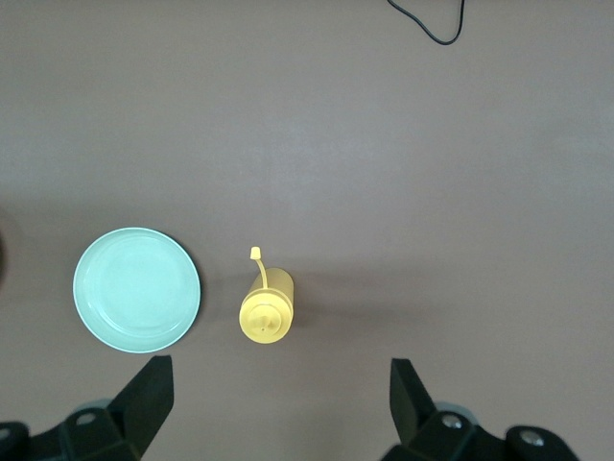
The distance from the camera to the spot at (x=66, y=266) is sixty centimetres.
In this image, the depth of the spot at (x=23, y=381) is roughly sixty-one centimetres.
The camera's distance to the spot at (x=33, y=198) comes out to fifty-nine centimetres.
